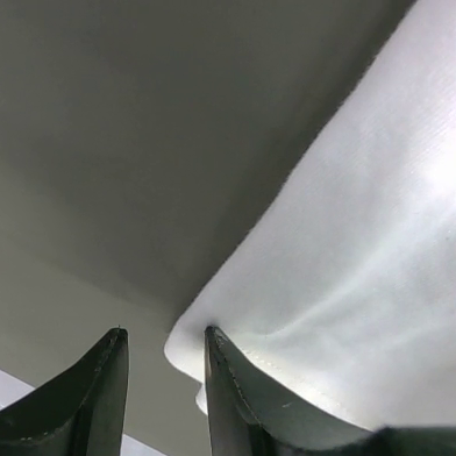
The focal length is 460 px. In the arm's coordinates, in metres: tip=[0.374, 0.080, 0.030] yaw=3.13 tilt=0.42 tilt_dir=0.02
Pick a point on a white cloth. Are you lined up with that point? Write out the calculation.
White cloth: at (373, 291)
Where the gripper would land: (178, 313)
Error right in the image: about 0.050 m
Error up in the image: about 0.047 m
Image right, in the arm's axes = (cos(yaw), sin(yaw)) = (cos(3.13), sin(3.13)) = (-1.000, 0.012)
Image up, in the arm's axes = (-sin(yaw), cos(yaw)) = (-0.012, -1.000)
Move = error right * image right + error up * image up = 0.050 * (-1.000, 0.012) + 0.047 * (-0.012, -1.000) = (-0.051, -0.046) m
New position = tip + move = (0.374, 0.080) + (-0.051, -0.046) = (0.323, 0.034) m
Length of the move = sqrt((-0.051)^2 + (-0.046)^2) = 0.069 m
Lined up (within 0.02 m)? 0.069 >= 0.02, so no
